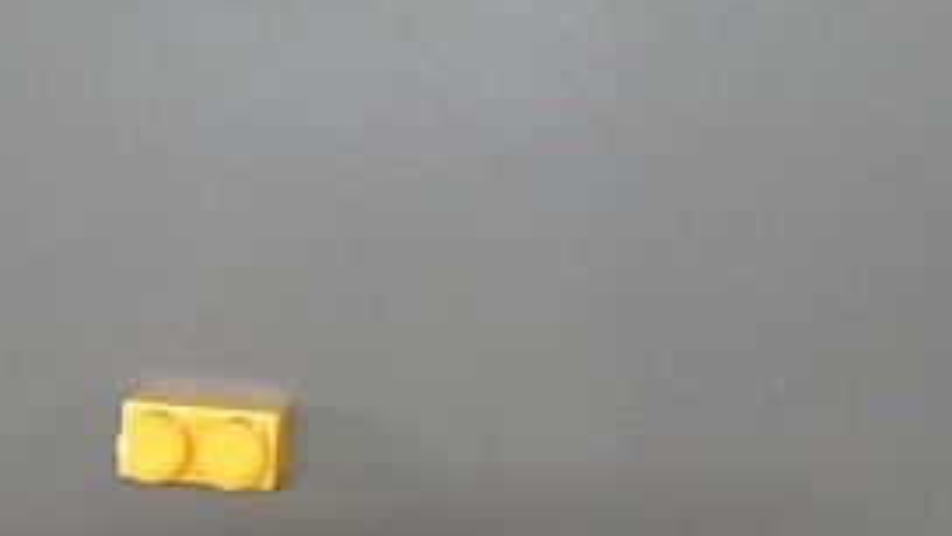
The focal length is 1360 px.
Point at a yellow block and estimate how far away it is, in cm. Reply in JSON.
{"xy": [180, 439], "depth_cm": 52.9}
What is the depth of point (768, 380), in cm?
56.4
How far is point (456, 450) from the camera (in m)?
0.572
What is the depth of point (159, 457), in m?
0.525
